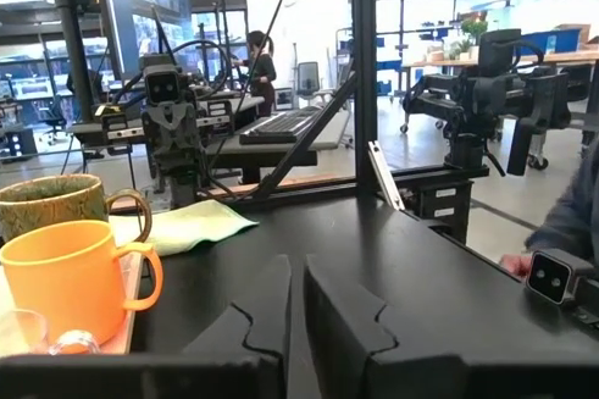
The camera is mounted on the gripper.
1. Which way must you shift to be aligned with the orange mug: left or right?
left
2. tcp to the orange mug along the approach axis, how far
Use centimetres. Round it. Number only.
15
